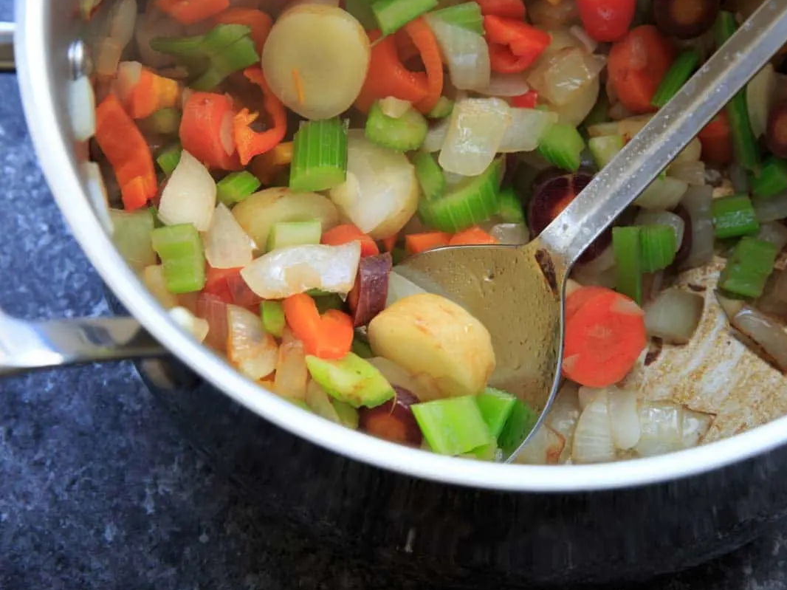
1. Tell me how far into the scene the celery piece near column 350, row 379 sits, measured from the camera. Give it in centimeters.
34.5
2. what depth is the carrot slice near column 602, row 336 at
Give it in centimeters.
38.4
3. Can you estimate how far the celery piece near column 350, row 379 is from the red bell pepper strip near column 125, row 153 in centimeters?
7.6
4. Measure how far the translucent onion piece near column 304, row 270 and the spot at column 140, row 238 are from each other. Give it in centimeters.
3.9
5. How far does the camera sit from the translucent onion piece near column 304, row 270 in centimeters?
36.6
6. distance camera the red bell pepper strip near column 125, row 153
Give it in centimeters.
36.4
